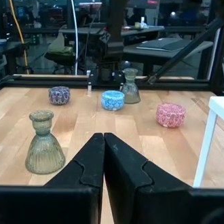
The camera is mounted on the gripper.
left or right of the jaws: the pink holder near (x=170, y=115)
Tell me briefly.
Confirmed: right.
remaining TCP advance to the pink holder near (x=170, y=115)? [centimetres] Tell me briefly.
35.8 centimeters or so.
